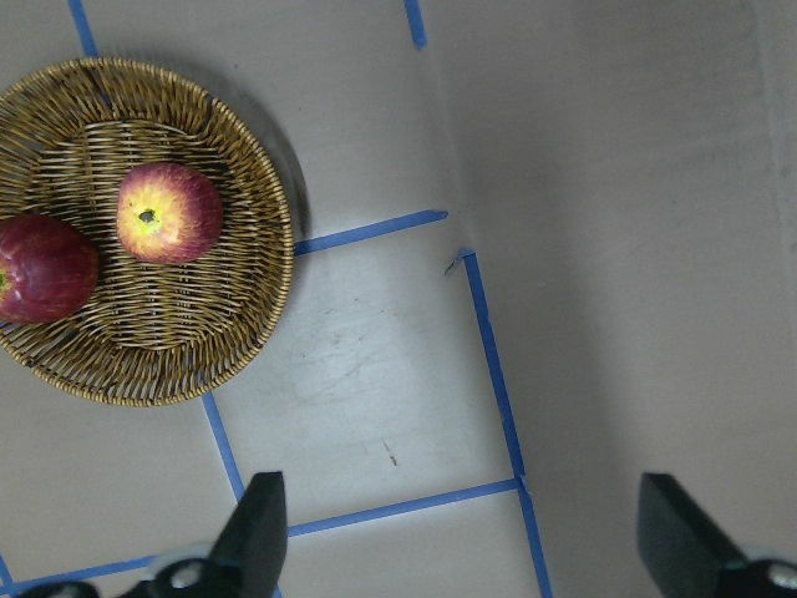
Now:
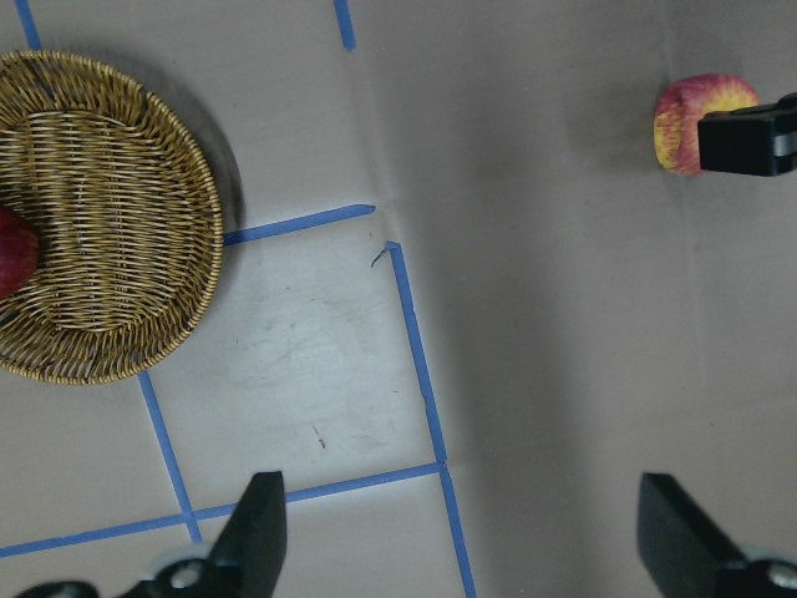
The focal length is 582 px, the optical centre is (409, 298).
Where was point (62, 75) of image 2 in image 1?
[122, 83]
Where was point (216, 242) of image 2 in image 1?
[285, 254]
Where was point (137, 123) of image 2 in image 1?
[199, 131]
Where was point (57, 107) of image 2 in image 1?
[116, 117]
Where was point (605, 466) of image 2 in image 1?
[692, 479]
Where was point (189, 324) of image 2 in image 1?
[259, 341]
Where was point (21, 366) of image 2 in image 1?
[84, 389]
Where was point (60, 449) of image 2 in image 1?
[121, 471]
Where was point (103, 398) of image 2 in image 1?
[166, 418]
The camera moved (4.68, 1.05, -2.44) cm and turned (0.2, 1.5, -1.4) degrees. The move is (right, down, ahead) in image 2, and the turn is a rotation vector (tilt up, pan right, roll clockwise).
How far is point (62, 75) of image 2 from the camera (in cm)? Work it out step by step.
In image 1: (122, 83)
Lens distortion: small
With the camera's turn undone = (122, 83) rotated by (-0.2, -1.5, 1.4) degrees = (109, 75)
Shift in x = 109 - 62 = 47 px
Pixels from centre = 109 - 409 = -300 px
Depth = (focal length · move right - pixels from centre · move ahead) / shift = (582 · 4.68 - (-300) · (-2.44)) / 47 = (2723.76 - 732) / 47 = 1991.76 / 47 = 42.4 cm
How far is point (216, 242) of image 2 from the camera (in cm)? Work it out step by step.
In image 1: (285, 254)
Lens distortion: small
With the camera's turn undone = (285, 254) rotated by (-0.2, -1.5, 1.4) degrees = (270, 253)
Shift in x = 270 - 216 = 54 px
Pixels from centre = 270 - 409 = -139 px
Depth = (focal length · move right - pixels from centre · move ahead) / shift = (582 · 4.68 - (-139) · (-2.44)) / 54 = (2723.76 - 339.16) / 54 = 2384.6 / 54 = 44.2 cm
